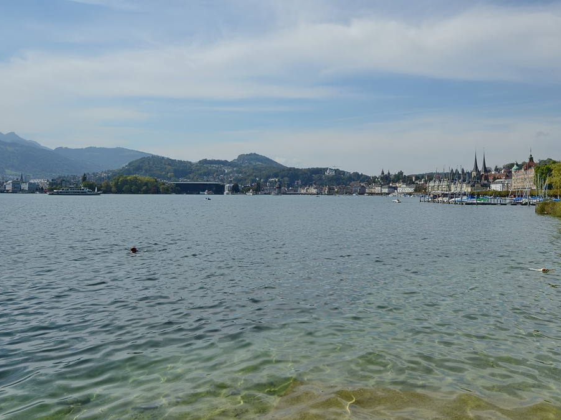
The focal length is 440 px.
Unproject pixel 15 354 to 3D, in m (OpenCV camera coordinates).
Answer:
(-6.63, 3.66, 11.45)

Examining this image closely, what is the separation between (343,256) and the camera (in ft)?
94.3

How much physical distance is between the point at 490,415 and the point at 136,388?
22.7 ft

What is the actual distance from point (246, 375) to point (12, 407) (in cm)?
448

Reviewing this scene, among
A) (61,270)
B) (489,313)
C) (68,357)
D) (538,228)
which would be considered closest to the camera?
(68,357)

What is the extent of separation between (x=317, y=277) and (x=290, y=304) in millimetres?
5536

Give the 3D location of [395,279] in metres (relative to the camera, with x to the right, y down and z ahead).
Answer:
(5.45, 3.31, 20.37)

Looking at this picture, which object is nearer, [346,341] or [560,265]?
[346,341]

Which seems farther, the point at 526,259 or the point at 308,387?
the point at 526,259

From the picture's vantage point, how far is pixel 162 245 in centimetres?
3553

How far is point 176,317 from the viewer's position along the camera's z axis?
48.1 feet

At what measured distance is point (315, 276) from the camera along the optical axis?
21.7 meters

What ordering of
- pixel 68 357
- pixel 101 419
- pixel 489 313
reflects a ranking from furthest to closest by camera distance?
pixel 489 313
pixel 68 357
pixel 101 419

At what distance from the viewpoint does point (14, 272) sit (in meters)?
23.3

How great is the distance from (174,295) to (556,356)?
13235 mm

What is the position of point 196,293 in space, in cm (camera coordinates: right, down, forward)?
(-340, 343, 1816)

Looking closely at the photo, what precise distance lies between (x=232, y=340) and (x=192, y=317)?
2843 millimetres

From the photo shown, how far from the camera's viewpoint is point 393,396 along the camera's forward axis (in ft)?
27.8

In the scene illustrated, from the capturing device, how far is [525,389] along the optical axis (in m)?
8.55

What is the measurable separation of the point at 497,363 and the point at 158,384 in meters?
7.70

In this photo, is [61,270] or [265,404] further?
[61,270]

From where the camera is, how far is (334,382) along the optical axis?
926 cm

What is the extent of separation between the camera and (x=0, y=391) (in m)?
9.36
